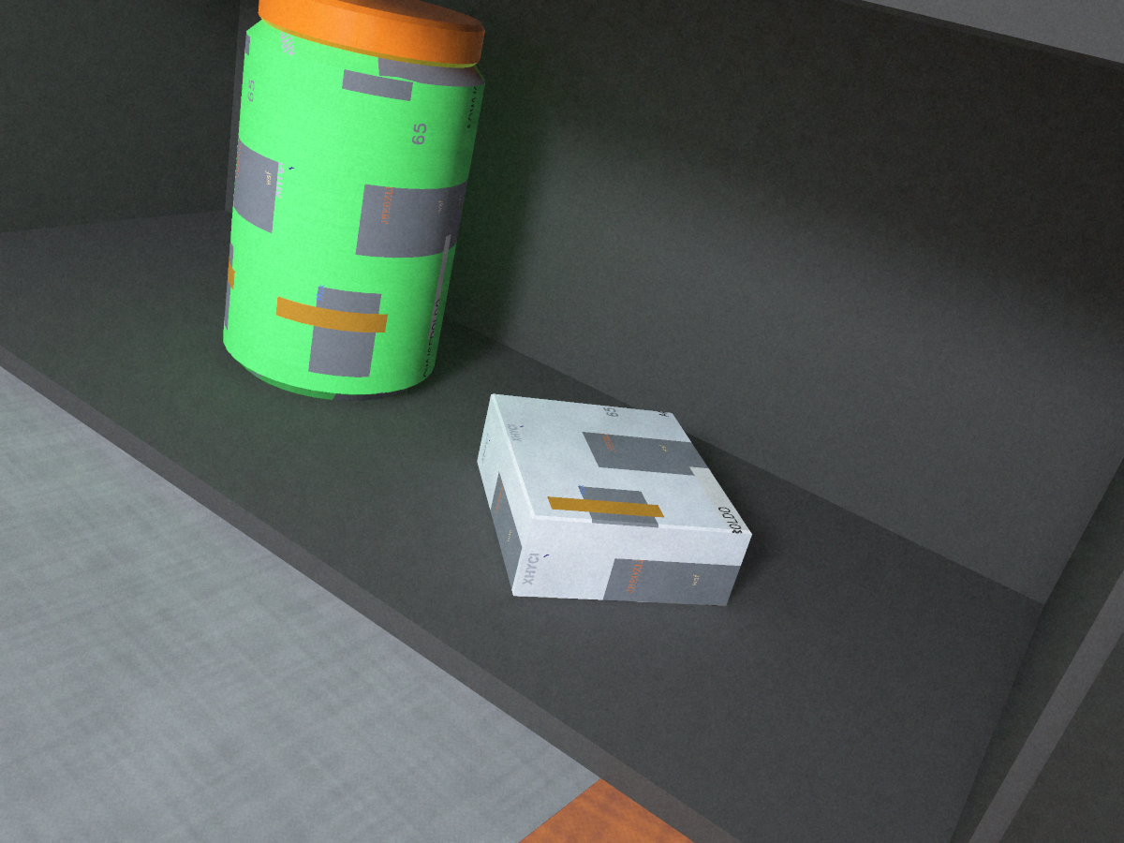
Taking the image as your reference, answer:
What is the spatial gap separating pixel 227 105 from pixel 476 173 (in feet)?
0.565

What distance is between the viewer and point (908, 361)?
37.4 centimetres

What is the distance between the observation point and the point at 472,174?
465mm

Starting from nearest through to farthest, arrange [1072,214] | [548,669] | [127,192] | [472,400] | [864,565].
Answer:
[548,669] → [1072,214] → [864,565] → [472,400] → [127,192]

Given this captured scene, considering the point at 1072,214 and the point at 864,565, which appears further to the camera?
the point at 864,565

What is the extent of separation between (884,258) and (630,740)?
0.210 meters

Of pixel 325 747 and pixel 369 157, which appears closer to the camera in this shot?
pixel 325 747

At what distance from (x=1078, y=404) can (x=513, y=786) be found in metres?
0.238

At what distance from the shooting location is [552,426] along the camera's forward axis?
343 millimetres

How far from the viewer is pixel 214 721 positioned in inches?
9.58

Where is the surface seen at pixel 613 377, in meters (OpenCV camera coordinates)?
(0.023, -0.020, 0.450)

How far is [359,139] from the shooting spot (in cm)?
33.9

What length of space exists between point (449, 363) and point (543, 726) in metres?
0.218

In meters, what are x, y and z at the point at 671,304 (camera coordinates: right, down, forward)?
(0.047, -0.050, 0.424)

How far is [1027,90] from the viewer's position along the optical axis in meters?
0.329

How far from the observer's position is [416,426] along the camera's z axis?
0.385 meters

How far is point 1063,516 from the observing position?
1.172 feet
